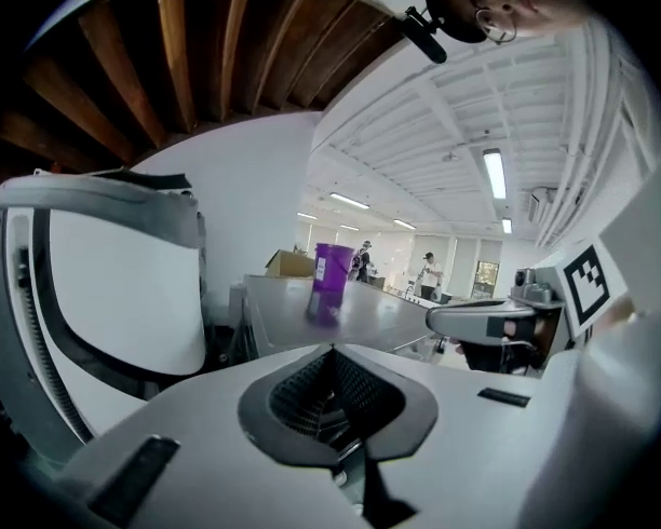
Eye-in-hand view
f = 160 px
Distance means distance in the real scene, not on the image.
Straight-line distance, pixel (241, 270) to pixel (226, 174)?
approximately 868 mm
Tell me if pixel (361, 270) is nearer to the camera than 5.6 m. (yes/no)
yes
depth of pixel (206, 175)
approximately 1035 mm
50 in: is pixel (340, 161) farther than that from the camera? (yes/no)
yes
